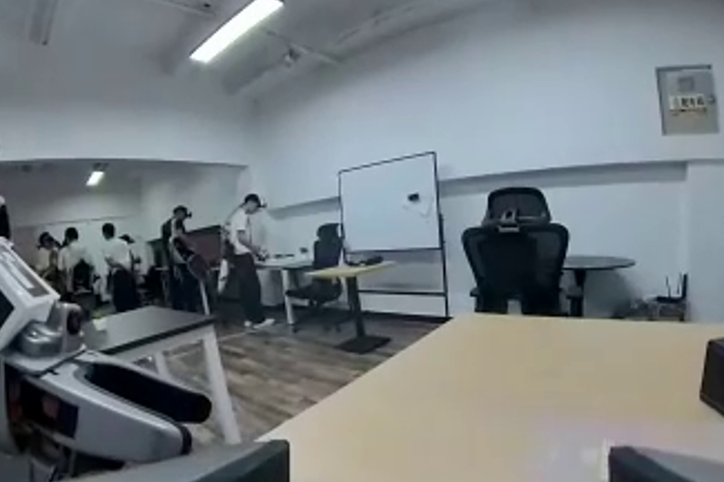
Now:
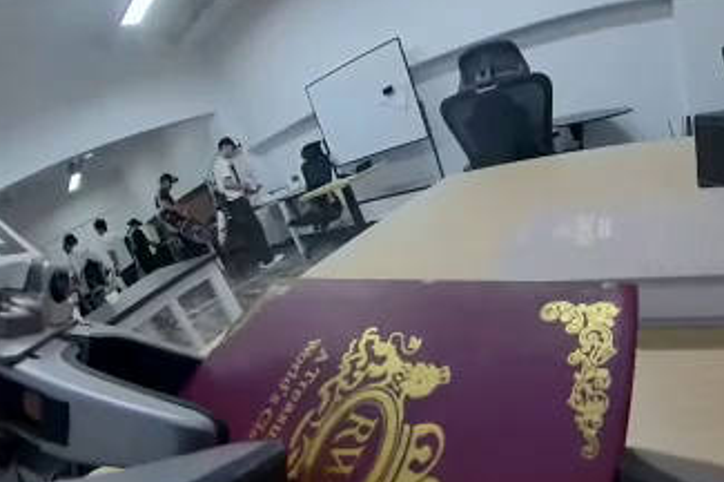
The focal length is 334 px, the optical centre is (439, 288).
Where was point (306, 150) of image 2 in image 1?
[322, 229]
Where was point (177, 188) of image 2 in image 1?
[189, 222]
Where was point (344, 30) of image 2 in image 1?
[387, 130]
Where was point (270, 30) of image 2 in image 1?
[322, 109]
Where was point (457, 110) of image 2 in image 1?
[478, 241]
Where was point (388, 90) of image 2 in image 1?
[414, 197]
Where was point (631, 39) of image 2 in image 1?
[644, 196]
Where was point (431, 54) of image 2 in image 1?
[460, 174]
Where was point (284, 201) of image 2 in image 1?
[287, 270]
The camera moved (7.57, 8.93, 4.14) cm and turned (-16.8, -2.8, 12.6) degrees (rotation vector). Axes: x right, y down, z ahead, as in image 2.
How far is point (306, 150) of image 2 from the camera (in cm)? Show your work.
Same point in image 1: (322, 229)
Lens distortion: too large to triangulate
Depth by eye ≈ 322.5 cm
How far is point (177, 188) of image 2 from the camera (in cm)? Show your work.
Same point in image 1: (189, 222)
Lens distortion: too large to triangulate
Depth by eye ≈ 460.0 cm
